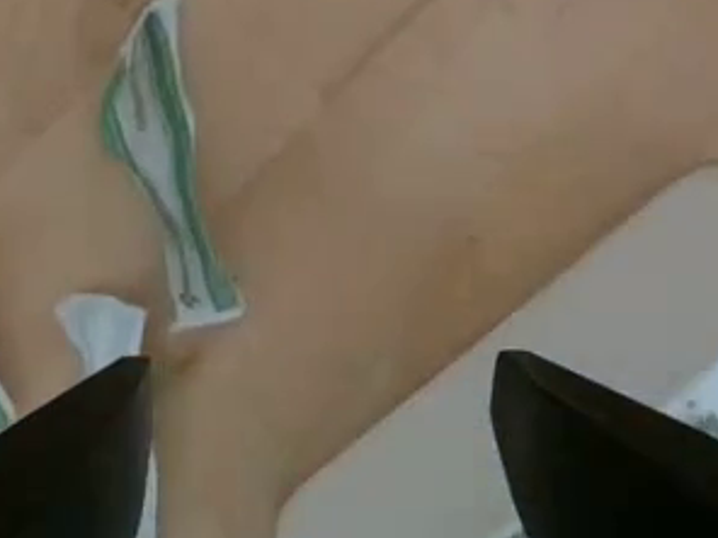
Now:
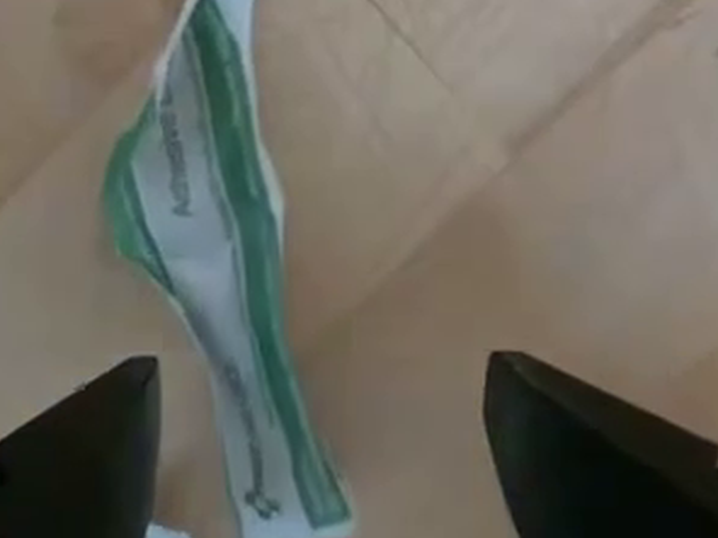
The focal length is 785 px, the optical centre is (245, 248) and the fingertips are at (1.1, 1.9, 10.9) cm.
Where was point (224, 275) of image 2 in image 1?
[165, 163]
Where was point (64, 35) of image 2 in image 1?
[77, 38]
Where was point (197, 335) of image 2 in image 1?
[150, 198]
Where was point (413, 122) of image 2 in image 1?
[269, 83]
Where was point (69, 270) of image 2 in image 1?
[81, 161]
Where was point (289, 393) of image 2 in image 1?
[200, 231]
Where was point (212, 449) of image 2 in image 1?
[159, 264]
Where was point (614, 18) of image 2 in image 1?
[374, 27]
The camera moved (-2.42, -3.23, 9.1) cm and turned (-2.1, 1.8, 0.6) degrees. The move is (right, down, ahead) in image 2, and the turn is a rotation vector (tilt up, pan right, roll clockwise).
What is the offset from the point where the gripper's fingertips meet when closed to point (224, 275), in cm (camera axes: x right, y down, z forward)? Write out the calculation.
In image 1: (165, 163)
Lens distortion: small
Corrected for the turn = (165, 163) rotated by (2.1, -1.8, -0.6) degrees = (139, 134)
Parallax in y = 134 − 275 = -141 px
Pixels from centre = 134 − 248 = -114 px
Depth = (focal length × move down − pixels from centre × move ahead) ÷ parallax = (785 × (-3.23) − (-114) × 9.1) ÷ (-141) = (-2535.55 − (-1037.4)) ÷ (-141) = -1498.15 ÷ (-141) = 10.6 cm
Right of the camera = (x − centre x) × depth ÷ focal length = (224 − 245) × 10.6 ÷ 785 = -0.3 cm
Down from the camera = (y − centre y) × depth ÷ focal length = (275 − 248) × 10.6 ÷ 785 = 0.4 cm
Offset = (right, down, depth) − fingertips = (-0.3, 0.4, 10.6) − (1.1, 1.9, 10.9) = (-1.4, -1.5, -0.3) cm
Is that point where the fingertips would close? maybe
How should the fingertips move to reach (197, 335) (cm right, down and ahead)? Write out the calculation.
In image 1: (150, 198)
Lens distortion: small
Corrected for the turn = (150, 198) rotated by (2.1, -1.8, -0.6) degrees = (124, 170)
Parallax in y = 170 − 335 = -165 px
Pixels from centre = 170 − 248 = -78 px
Depth = (focal length × move down − pixels from centre × move ahead) ÷ parallax = (785 × (-3.23) − (-78) × 9.1) ÷ (-165) = (-2535.55 − (-709.8)) ÷ (-165) = -1825.75 ÷ (-165) = 11.1 cm
Right of the camera = (x − centre x) × depth ÷ focal length = (197 − 245) × 11.1 ÷ 785 = -0.7 cm
Down from the camera = (y − centre y) × depth ÷ focal length = (335 − 248) × 11.1 ÷ 785 = 1.2 cm
Offset = (right, down, depth) − fingertips = (-0.7, 1.2, 11.1) − (1.1, 1.9, 10.9) = (-1.8, -0.7, 0.2) cm
Is that point where the fingertips would close? yes
